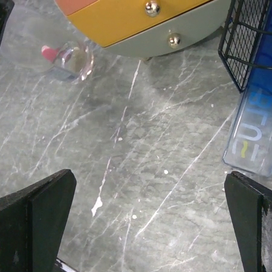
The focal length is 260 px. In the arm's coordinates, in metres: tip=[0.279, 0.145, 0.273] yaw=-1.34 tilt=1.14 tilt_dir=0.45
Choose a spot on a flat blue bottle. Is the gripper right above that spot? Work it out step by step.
Flat blue bottle: at (266, 121)
Going straight down, the gripper lands at: (234, 192)
Offset right in the image: about 0.057 m
Offset up in the image: about 0.080 m
Image right, in the arm's axes = (cos(yaw), sin(yaw)) = (cos(-1.34), sin(-1.34)) = (0.229, -0.973)
Image up, in the arm's axes = (-sin(yaw), cos(yaw)) = (0.973, 0.229)
Move = offset right * image right + offset up * image up = 0.057 * (0.229, -0.973) + 0.080 * (0.973, 0.229) = (0.091, -0.037) m
Target = tip + move = (0.279, 0.145) + (0.091, -0.037) = (0.370, 0.108) m
Distance to move = sqrt(0.091^2 + (-0.037)^2) = 0.098 m
Lined up (within 0.02 m)? 0.098 >= 0.02, so no
